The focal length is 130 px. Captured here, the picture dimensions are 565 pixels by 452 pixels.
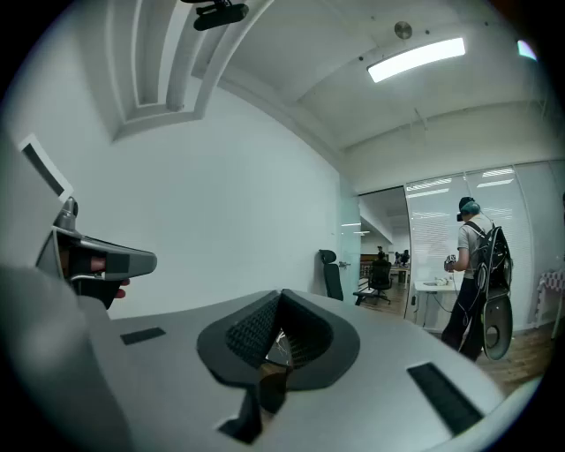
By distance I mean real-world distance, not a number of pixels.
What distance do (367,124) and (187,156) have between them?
9.702 feet

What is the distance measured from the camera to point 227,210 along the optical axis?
89.4 cm

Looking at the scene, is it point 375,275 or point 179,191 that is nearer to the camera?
point 179,191

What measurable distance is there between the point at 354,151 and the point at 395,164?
96.7 centimetres

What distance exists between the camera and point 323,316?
0.065 m

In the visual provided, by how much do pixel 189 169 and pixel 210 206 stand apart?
290mm

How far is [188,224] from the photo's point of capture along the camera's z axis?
2.365 feet

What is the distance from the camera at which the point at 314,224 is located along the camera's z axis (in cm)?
152.6

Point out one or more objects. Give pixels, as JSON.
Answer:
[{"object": "backpack", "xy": [498, 256]}]

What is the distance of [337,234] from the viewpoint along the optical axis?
6.114ft

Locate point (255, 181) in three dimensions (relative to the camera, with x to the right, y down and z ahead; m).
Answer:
(-0.214, -0.366, 1.063)

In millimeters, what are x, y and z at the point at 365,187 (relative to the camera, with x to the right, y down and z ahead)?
(1654, -750, 2326)

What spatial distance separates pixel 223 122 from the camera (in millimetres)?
896

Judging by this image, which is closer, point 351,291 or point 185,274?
point 185,274

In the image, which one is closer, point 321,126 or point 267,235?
point 267,235

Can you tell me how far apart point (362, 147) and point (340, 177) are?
1187mm

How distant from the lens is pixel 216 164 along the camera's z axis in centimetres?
85.9

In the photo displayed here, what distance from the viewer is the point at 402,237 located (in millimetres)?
4004
